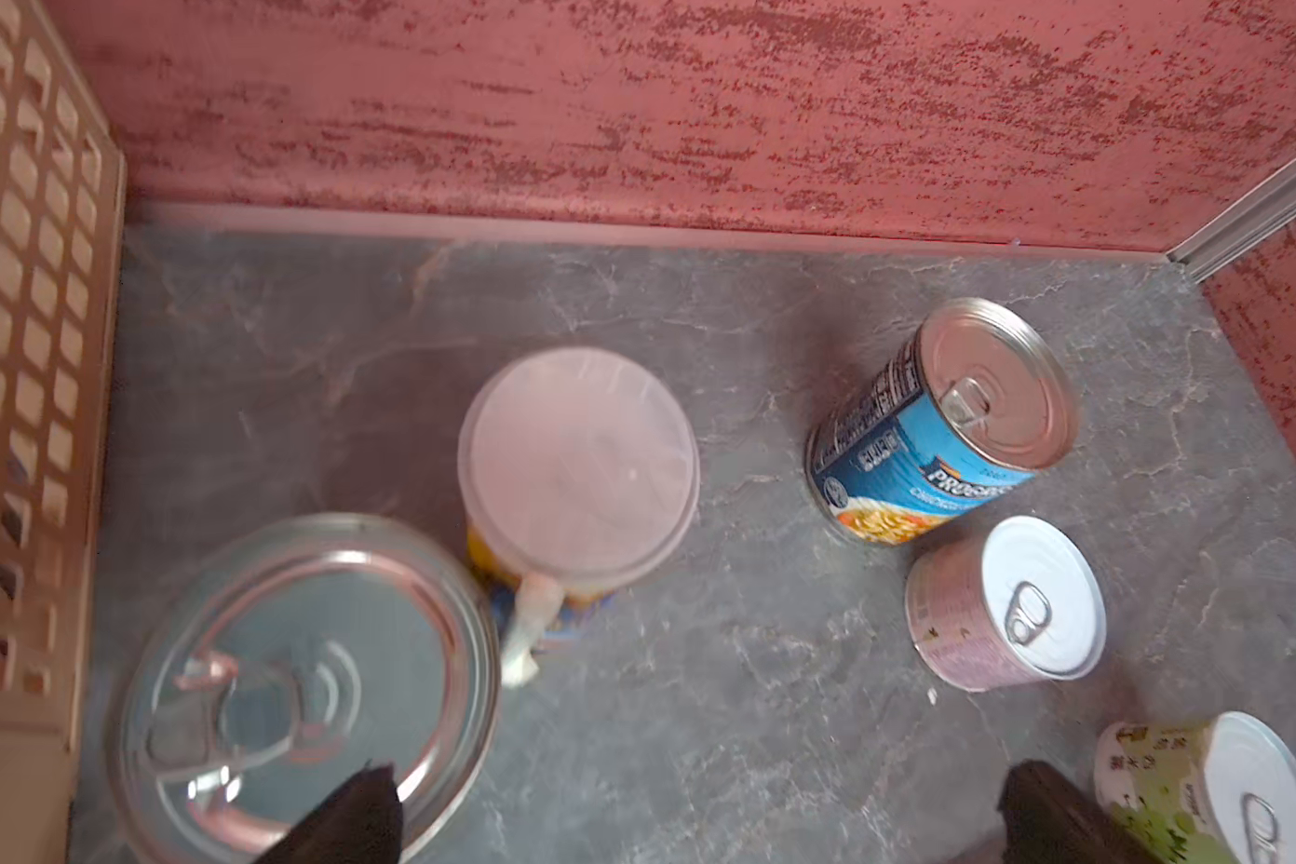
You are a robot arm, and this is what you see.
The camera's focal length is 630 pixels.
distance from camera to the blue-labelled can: 0.28 m
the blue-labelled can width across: 0.07 m
